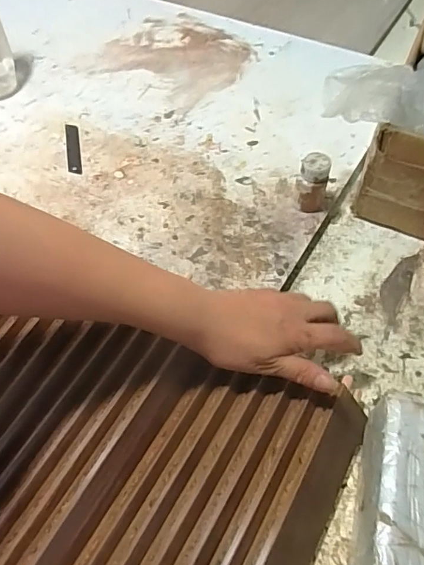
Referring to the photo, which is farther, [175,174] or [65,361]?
[175,174]

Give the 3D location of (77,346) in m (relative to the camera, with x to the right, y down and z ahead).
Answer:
(-0.114, 0.056, 0.365)

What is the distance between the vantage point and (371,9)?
2.605 ft

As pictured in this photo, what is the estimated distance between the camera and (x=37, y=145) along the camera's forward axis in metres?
0.608

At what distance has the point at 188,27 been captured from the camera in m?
0.766

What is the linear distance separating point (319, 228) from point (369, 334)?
5.17 inches

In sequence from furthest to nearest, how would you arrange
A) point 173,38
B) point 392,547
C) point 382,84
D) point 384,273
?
point 173,38, point 384,273, point 382,84, point 392,547

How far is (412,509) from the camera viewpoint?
29.8 centimetres

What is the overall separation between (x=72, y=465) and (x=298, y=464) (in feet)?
0.560

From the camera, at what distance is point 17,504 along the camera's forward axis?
0.966 feet

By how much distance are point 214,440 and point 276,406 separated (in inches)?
2.30

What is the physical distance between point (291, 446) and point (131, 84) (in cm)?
56.9

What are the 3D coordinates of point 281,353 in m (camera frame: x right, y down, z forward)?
(0.051, 0.056, 0.339)

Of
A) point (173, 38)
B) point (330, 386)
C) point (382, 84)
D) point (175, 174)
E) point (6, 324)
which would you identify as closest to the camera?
point (330, 386)

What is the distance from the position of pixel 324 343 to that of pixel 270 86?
0.450 m

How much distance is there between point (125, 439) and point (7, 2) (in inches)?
36.75

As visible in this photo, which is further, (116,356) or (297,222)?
(297,222)

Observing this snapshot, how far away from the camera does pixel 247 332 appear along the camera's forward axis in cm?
32.8

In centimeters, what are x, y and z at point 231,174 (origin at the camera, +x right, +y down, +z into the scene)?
(2.1, -12.8, 56.7)

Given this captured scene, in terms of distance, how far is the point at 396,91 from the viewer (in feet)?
1.410

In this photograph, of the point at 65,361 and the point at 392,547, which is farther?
the point at 65,361

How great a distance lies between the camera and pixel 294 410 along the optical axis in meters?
0.360

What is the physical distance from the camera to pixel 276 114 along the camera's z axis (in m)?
0.639
